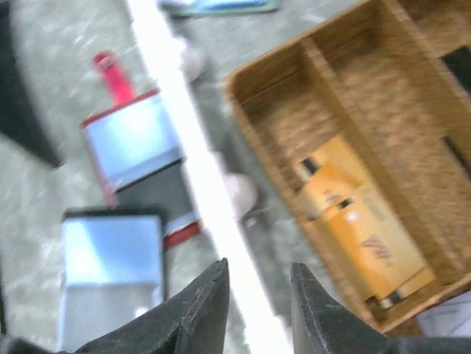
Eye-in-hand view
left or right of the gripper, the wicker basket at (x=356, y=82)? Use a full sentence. For alignment with the wicker basket at (x=356, y=82), the direction of travel is right.
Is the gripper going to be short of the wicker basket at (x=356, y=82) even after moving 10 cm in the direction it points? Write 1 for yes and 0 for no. 1
